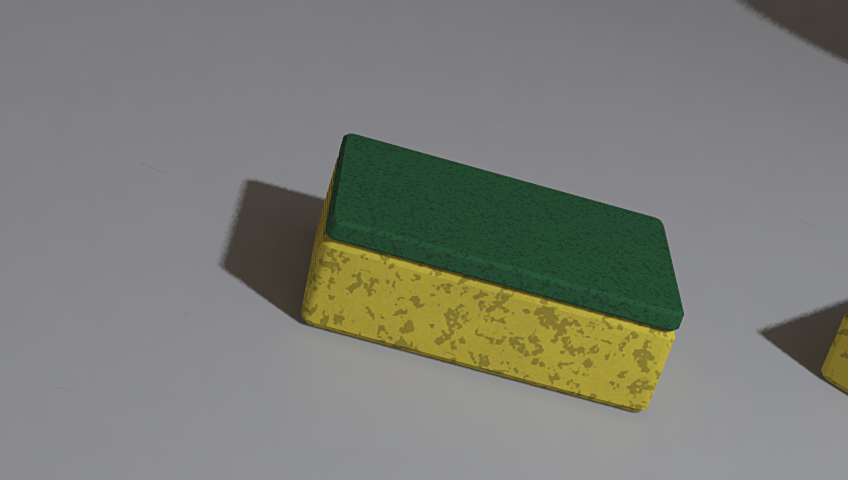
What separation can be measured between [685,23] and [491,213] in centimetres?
37.7

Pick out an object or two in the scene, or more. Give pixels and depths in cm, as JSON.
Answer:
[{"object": "sponge", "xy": [493, 274], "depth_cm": 47.5}]

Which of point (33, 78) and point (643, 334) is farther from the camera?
point (33, 78)

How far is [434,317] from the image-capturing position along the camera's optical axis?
1.577 ft

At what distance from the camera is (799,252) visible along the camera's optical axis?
2.078 feet

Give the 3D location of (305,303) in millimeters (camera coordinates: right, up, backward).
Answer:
(-31, -17, -482)

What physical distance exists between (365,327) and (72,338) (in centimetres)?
7.9

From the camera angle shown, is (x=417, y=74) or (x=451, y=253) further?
(x=417, y=74)

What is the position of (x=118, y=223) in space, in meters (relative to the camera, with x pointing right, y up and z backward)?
(-0.084, 0.005, -0.506)

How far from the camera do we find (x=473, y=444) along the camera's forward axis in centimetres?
45.4

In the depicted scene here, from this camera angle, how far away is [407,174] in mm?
510

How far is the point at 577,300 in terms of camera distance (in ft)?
1.567

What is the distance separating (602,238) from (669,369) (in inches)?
1.75

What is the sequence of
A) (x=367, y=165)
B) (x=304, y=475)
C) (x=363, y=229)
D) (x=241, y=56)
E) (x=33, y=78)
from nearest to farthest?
(x=304, y=475)
(x=363, y=229)
(x=367, y=165)
(x=33, y=78)
(x=241, y=56)

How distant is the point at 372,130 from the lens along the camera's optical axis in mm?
622

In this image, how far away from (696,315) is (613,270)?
7.8 cm

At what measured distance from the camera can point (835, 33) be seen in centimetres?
91.6

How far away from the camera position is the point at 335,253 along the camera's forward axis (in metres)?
0.474
